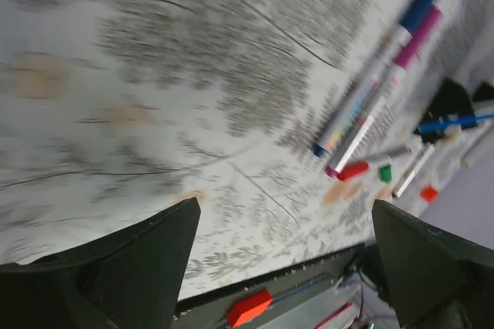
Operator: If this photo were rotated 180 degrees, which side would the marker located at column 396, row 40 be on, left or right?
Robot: left
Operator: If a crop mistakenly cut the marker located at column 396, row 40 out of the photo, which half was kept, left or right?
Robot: left
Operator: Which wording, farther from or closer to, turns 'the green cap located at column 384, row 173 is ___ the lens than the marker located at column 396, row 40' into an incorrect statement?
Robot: closer to
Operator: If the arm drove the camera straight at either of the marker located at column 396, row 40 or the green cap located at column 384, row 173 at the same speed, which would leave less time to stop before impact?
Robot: the marker
